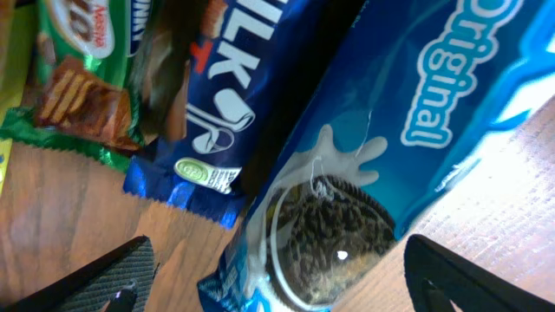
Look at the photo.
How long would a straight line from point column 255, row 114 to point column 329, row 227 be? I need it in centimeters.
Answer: I'd say 3.5 cm.
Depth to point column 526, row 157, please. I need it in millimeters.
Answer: 106 mm or so.
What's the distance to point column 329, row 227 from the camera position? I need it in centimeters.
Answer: About 7.3 cm.
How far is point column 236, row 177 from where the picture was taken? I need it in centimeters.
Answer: Roughly 8.6 cm.
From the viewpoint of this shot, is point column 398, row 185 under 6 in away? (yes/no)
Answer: yes
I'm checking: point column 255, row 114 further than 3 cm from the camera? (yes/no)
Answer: yes
